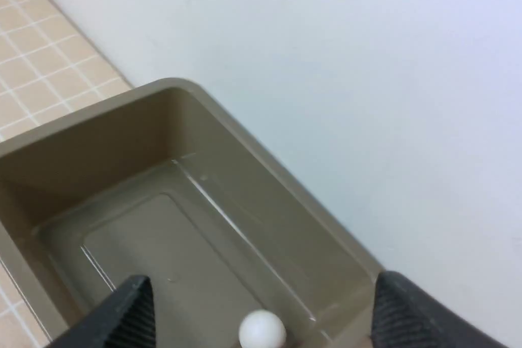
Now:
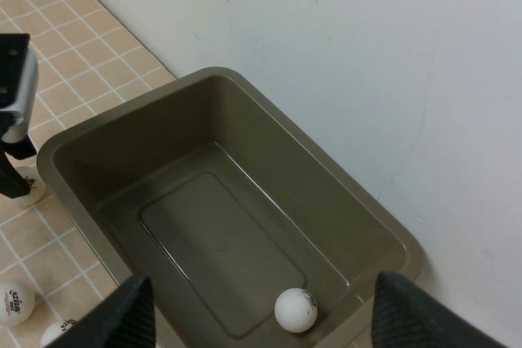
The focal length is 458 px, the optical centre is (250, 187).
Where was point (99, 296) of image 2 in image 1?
[31, 334]
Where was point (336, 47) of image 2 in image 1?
[301, 59]
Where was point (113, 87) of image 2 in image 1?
[63, 98]
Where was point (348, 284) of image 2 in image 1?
[313, 318]
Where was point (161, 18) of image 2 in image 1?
[117, 26]
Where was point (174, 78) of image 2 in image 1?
[130, 88]
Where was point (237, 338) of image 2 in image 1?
out of view
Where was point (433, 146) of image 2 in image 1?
[406, 170]
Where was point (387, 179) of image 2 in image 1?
[356, 205]
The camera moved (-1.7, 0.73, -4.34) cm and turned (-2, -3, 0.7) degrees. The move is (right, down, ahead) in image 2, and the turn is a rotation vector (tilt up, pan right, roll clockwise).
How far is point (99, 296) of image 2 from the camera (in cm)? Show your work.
In image 1: (31, 334)
Lens distortion: small
With the camera's turn undone = (31, 334) rotated by (2, 3, -0.7) degrees = (63, 316)
Disparity in x = 63 - 99 = -36 px
Pixels from centre = 63 - 250 = -187 px
Depth = (focal length · move right - pixels from centre · move ahead) / disparity = (458 · (-1.7) - (-187) · (-4.34)) / (-36) = (-778.6 - 811.58) / (-36) = -1590.18 / (-36) = 44.2 cm
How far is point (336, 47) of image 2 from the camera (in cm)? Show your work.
In image 1: (301, 59)
Lens distortion: small
With the camera's turn undone = (301, 59) rotated by (2, 3, -0.7) degrees = (324, 40)
Disparity in x = 324 - 336 = -12 px
Pixels from centre = 324 - 250 = 74 px
Depth = (focal length · move right - pixels from centre · move ahead) / disparity = (458 · (-1.7) - 74 · (-4.34)) / (-12) = (-778.6 - (-321.16)) / (-12) = -457.44 / (-12) = 38.1 cm
